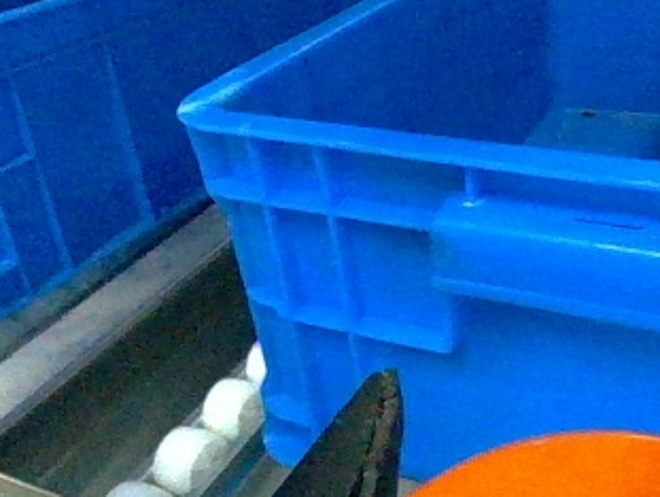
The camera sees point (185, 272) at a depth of 20.3 in.
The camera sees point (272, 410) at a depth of 15.0 in.
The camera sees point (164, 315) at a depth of 19.8 in.
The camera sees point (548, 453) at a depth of 2.7 in.
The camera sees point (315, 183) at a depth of 11.9 in.
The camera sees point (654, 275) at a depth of 9.1 in.
